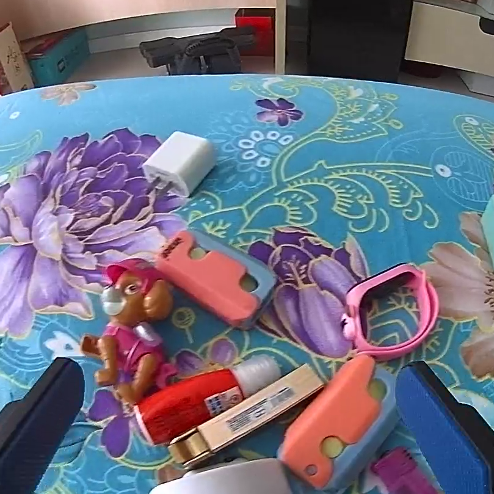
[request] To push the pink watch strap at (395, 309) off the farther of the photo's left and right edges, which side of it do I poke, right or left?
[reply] Right.
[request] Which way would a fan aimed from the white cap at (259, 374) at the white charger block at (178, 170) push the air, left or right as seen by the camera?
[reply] Left.
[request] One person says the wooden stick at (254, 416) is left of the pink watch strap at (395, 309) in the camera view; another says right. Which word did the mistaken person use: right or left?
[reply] Right.
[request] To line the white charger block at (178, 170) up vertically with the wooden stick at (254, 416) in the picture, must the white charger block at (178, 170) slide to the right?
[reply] Yes.
